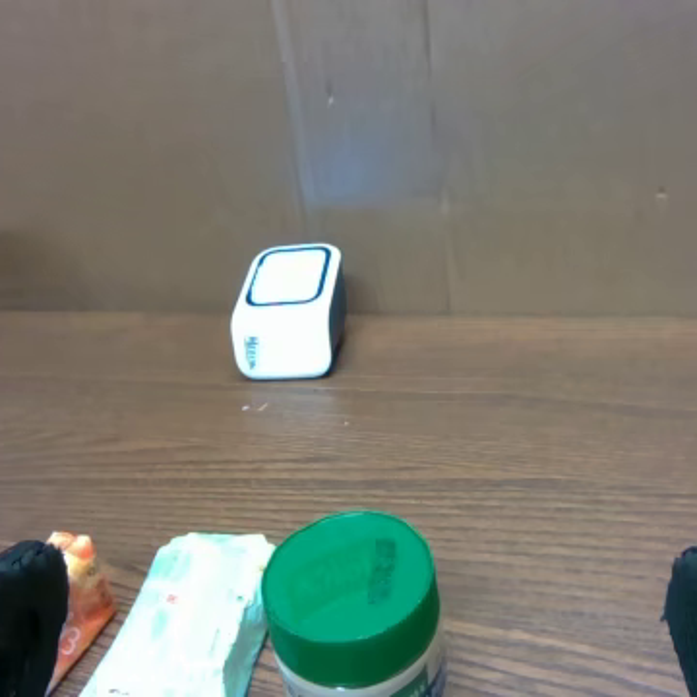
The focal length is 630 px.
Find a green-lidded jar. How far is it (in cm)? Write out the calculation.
Position in the image: (351, 593)
Edges: (266, 604), (438, 604)
Size in the image = 438 − 266 = 172 px
Real size ≈ 6.2 cm
Distance from the camera = focal length × real size / size in the image = 630 × 6.2 / 172 = 22.7 cm
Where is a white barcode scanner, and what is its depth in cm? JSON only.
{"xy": [287, 326], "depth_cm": 54.2}
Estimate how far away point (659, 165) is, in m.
0.53
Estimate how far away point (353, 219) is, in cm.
64.5
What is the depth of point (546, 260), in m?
0.60
